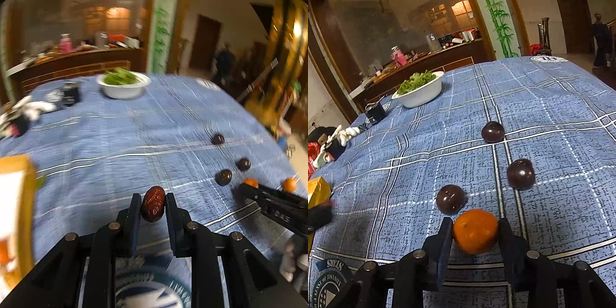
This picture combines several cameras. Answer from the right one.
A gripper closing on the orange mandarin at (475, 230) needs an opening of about 3.1 centimetres.
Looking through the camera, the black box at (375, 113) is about 39.7 centimetres away.
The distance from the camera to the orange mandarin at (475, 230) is 10.5 centimetres.
